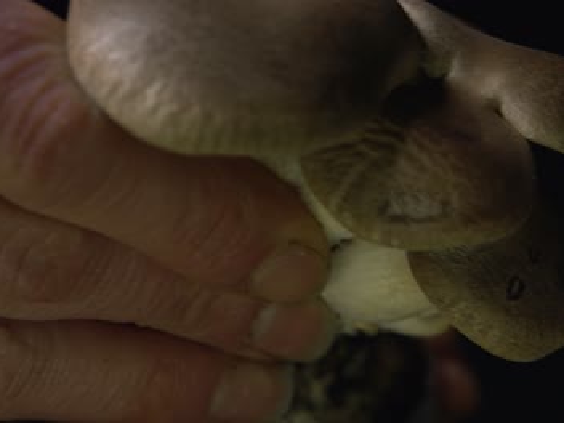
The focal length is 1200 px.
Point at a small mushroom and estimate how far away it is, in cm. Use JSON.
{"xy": [518, 289], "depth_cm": 16.1}
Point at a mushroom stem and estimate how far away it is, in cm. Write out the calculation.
Position in the image: (366, 274)
Edge pixels: (266, 157), (417, 335)
Size in the image = √((417 - 266)² + (335 - 157)²) = 233 px
Real size ≈ 3.5 cm
Distance from the camera = focal length × real size / size in the image = 1200 × 3.5 / 233 = 18.0 cm
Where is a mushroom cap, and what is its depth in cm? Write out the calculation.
Position in the image: (428, 173)
Edge pixels: (305, 178), (532, 167)
Size in the image = √((532 - 305)² + (178 - 167)²) = 227 px
Real size ≈ 2.7 cm
Distance from the camera = focal length × real size / size in the image = 1200 × 2.7 / 227 = 14.3 cm
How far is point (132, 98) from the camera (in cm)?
12.9
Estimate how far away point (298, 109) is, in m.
0.13
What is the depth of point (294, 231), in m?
0.16
